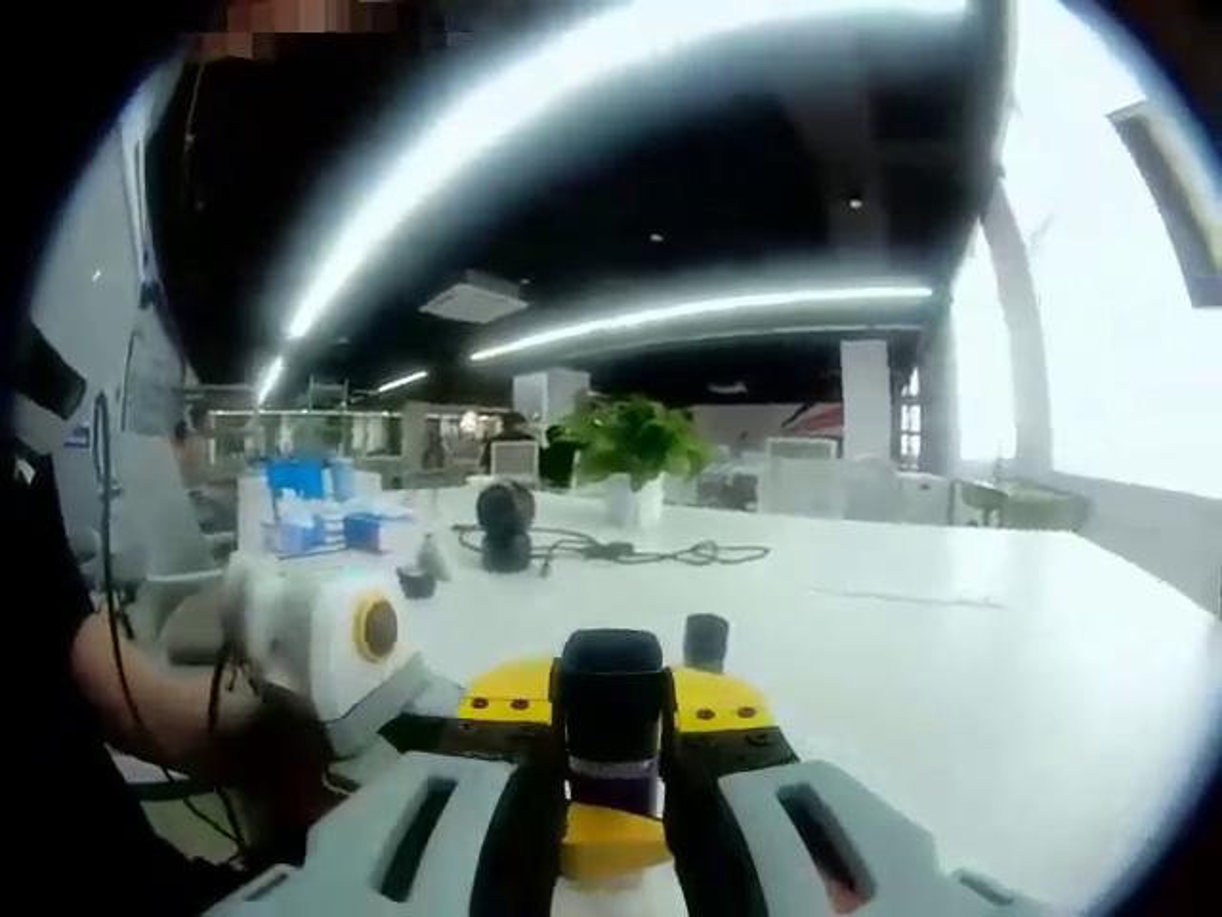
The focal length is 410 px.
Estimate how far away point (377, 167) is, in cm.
148.6
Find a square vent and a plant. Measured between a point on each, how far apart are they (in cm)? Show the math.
Square vent: pixel (478, 300), depth ≈ 333.2 cm
Plant: pixel (634, 438), depth ≈ 89.0 cm
Offset in the image plane ≈ 205.7 cm
Depth offset = 333.2 − 89.0 = 244.2 cm
Total distance = √(offset in the image plane² + depth offset²) = √(205.7² + 244.2²) = 319.3 cm
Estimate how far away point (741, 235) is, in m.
2.605
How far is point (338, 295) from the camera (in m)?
2.880
